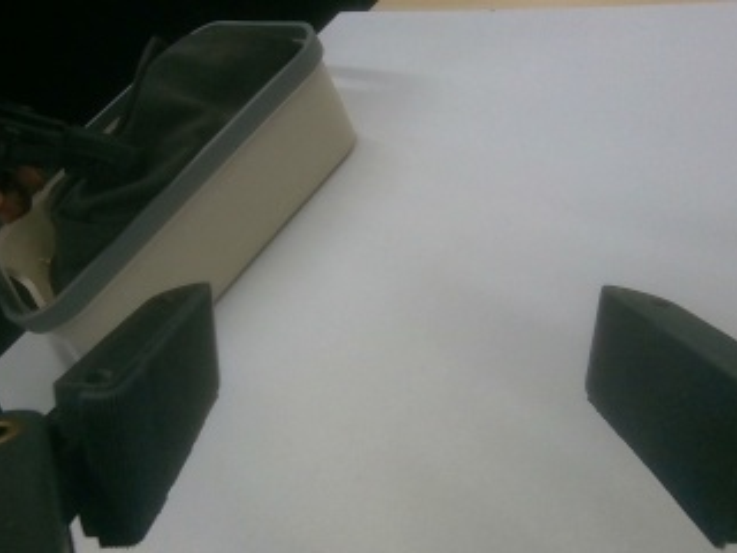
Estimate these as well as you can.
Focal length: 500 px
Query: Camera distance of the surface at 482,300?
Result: Roughly 0.267m from the viewpoint.
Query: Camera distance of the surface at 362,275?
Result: Roughly 0.313m from the viewpoint.
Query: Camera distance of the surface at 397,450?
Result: Roughly 0.238m from the viewpoint.
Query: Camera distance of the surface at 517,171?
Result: Roughly 0.310m from the viewpoint.
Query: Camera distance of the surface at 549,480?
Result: Roughly 0.204m from the viewpoint.
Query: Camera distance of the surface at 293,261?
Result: Roughly 0.347m from the viewpoint.
